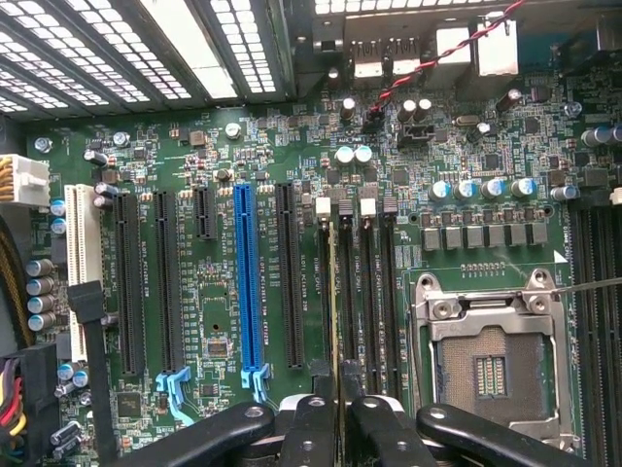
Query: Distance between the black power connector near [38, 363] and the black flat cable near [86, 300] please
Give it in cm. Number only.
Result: 4.3
